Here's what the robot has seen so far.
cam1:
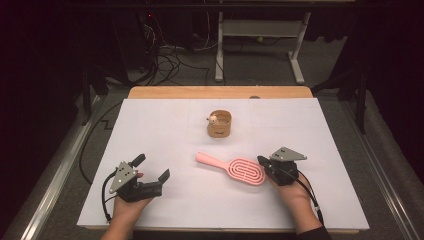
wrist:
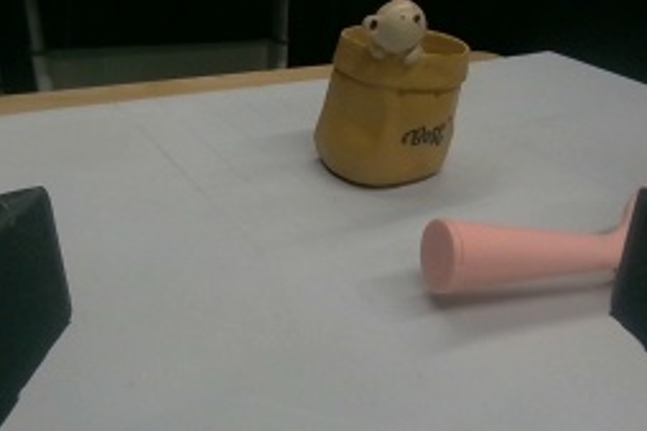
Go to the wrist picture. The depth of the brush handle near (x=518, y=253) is 22.3 centimeters.
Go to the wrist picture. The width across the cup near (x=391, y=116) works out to 7.5 centimeters.
